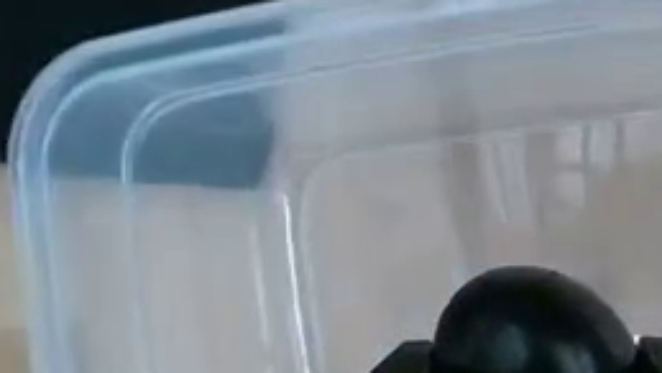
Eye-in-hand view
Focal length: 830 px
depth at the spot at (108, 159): 18.7 cm
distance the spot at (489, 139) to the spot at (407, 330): 5.9 cm
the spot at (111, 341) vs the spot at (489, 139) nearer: the spot at (111, 341)
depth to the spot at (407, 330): 23.4 cm
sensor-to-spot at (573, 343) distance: 9.7 cm
